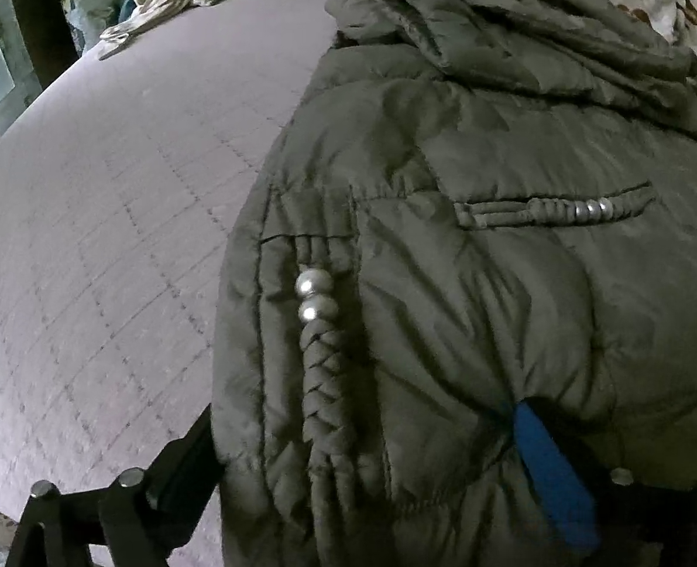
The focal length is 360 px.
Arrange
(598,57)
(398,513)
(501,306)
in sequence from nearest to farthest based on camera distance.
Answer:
(398,513), (501,306), (598,57)

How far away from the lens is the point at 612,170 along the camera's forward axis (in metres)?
0.147

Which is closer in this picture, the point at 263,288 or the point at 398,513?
the point at 398,513

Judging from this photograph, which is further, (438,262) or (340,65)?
(340,65)

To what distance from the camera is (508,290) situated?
0.358 ft

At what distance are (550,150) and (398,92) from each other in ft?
0.263

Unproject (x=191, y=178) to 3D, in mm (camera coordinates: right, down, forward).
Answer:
(-85, -57, 176)

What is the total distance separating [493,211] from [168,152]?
0.186 m

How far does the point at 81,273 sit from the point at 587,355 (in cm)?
22.2

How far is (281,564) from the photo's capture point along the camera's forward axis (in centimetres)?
7.0

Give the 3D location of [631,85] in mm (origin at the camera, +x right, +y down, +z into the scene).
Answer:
(208, -155, 178)

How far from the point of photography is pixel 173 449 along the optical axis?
7.8cm

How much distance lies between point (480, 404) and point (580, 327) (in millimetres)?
46

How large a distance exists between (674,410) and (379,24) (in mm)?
284

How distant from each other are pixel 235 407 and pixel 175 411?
44 millimetres

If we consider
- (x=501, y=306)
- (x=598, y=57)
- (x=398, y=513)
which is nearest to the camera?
(x=398, y=513)

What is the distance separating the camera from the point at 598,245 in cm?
12.8

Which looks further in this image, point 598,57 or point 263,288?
point 598,57

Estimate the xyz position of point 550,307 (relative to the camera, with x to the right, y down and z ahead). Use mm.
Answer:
(66, 7, 105)

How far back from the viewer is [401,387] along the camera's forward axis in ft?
0.311

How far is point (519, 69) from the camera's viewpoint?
0.183 meters

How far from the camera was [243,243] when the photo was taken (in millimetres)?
121

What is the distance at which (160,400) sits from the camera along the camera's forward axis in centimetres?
11.8
